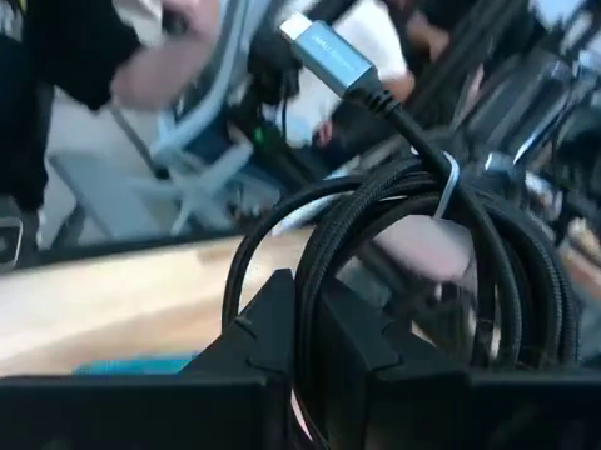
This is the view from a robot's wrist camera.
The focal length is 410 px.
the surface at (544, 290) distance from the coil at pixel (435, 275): 0.193 m
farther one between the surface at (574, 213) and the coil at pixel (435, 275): The surface at (574, 213)
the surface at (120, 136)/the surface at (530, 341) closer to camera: The surface at (530, 341)
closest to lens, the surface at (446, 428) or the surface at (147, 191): The surface at (446, 428)
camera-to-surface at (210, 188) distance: 1.404 m
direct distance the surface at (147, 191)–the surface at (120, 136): 0.535 m
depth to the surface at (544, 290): 0.108 m
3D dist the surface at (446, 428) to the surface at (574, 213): 1.635 m
